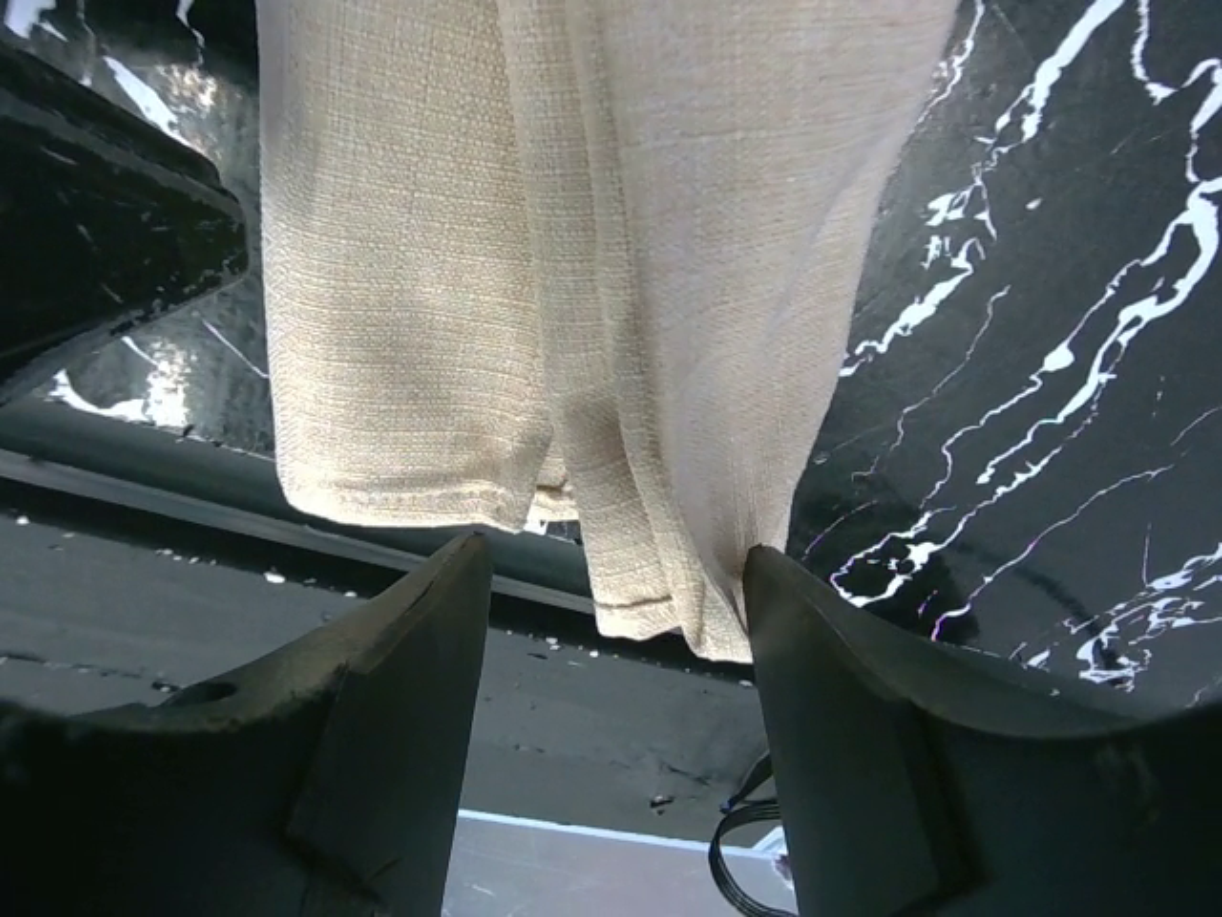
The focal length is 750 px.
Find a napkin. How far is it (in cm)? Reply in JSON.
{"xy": [611, 230], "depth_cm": 10.9}
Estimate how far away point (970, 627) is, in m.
0.248
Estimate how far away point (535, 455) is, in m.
0.161
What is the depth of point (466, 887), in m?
0.366
